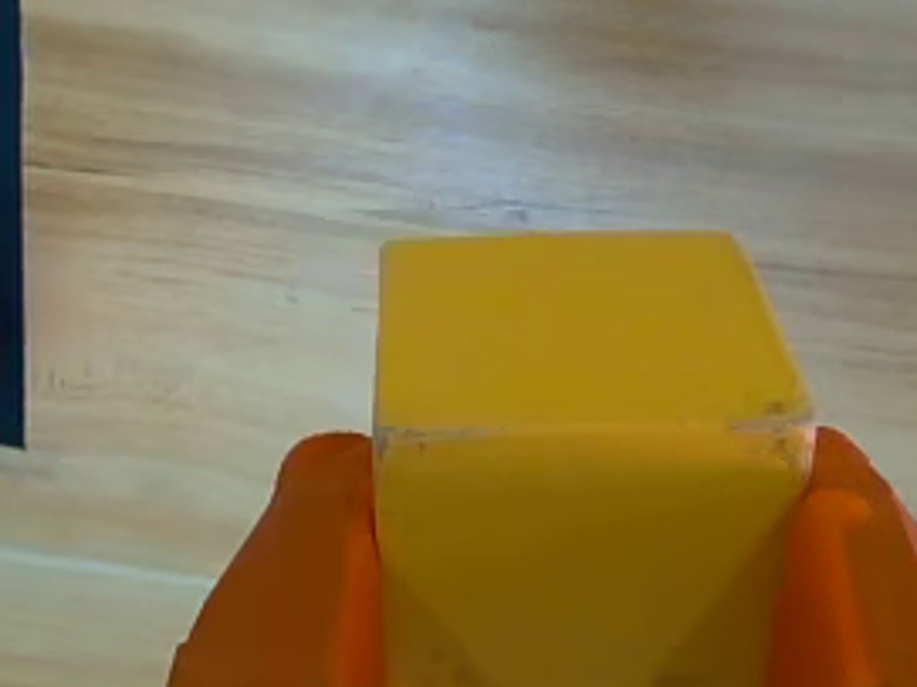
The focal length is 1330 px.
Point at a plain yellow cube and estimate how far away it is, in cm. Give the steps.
Location: (593, 424)
Opposite edges: (377, 492), (800, 492)
Size in pixels = 800 − 377 = 423 px
Real size ≈ 4.0 cm
Depth = focal length × real size / size in pixels = 1330 × 4.0 / 423 = 12.6 cm
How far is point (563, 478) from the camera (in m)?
0.124
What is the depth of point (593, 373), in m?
0.129
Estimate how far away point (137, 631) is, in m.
0.323
